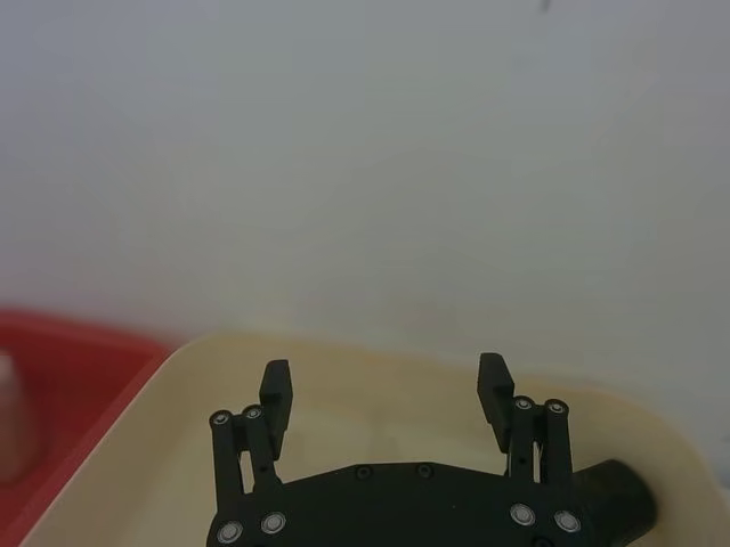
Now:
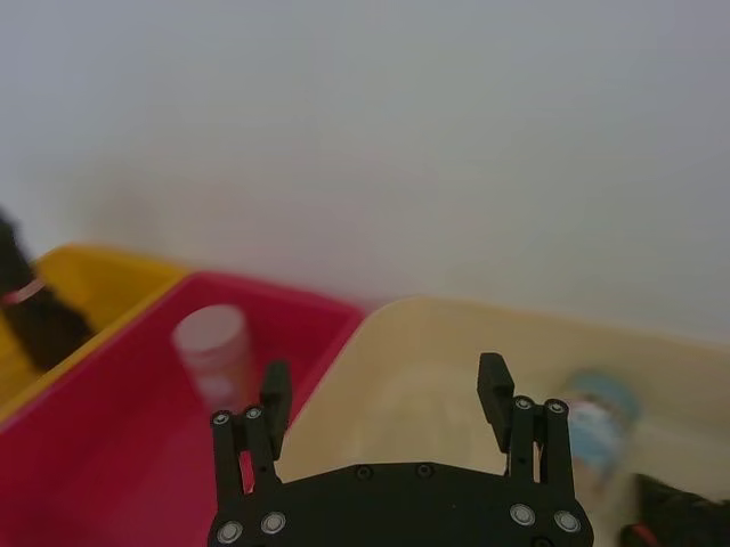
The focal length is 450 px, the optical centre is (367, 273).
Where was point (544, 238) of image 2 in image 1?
[348, 266]
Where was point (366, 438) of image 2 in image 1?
[170, 482]
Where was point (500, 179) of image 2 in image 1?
[302, 207]
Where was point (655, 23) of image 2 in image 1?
[424, 73]
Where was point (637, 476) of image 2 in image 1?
hidden
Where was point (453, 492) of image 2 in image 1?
on the gripper
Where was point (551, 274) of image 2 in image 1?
[357, 299]
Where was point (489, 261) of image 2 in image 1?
[299, 287]
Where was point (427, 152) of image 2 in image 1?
[227, 175]
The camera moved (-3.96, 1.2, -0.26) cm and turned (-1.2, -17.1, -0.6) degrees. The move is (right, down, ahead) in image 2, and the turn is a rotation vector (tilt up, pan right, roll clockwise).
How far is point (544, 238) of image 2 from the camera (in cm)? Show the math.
In image 1: (348, 266)
Lens distortion: small
Without the rotation = (348, 266) rotated by (1.2, 17.1, 0.6) degrees = (485, 257)
Parallax in x = 485 - 544 = -59 px
Pixels from centre = 485 - 367 = 118 px
Depth = (focal length * move right - pixels from centre * move ahead) / parallax = (450 * (-3.96) - 118 * (-0.26)) / (-59) = (-1782 - (-30.68)) / (-59) = -1751.32 / (-59) = 29.7 cm
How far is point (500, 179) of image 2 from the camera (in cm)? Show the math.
In image 1: (302, 207)
Lens distortion: small
Without the rotation = (302, 207) rotated by (1.2, 17.1, 0.6) degrees = (438, 197)
Parallax in x = 438 - 500 = -62 px
Pixels from centre = 438 - 367 = 71 px
Depth = (focal length * move right - pixels from centre * move ahead) / parallax = (450 * (-3.96) - 71 * (-0.26)) / (-62) = (-1782 - (-18.46)) / (-62) = -1763.54 / (-62) = 28.4 cm
